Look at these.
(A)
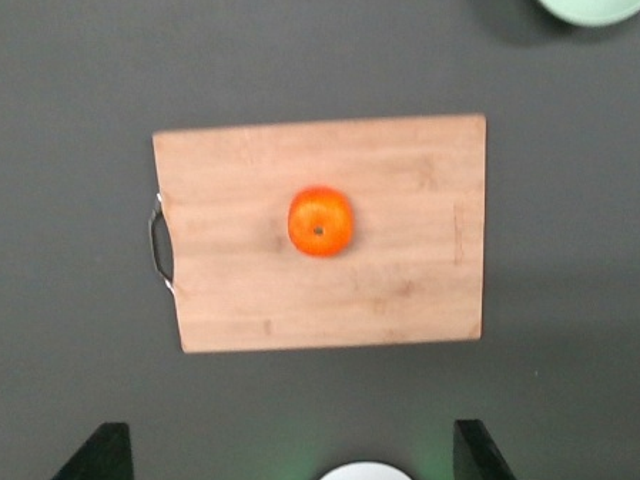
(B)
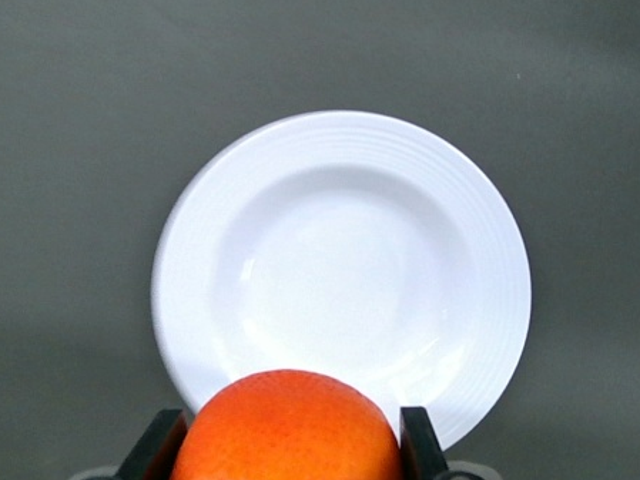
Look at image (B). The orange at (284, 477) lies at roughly 4.8 in from the camera.
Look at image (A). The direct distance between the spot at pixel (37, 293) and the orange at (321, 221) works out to 13.2 in.
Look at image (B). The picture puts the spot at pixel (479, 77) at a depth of 13.7 in.
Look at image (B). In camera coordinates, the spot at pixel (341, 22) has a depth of 13.7 in.
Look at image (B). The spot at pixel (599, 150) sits 13.7 in from the camera.
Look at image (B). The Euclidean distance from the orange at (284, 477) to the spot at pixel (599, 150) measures 12.3 in.
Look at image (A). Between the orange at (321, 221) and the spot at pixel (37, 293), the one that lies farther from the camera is the spot at pixel (37, 293).
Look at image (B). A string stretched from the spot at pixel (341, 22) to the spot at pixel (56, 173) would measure 8.2 in.
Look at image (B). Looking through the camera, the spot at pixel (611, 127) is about 13.7 in away.
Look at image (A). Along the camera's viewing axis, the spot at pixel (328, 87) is 21.7 in out.
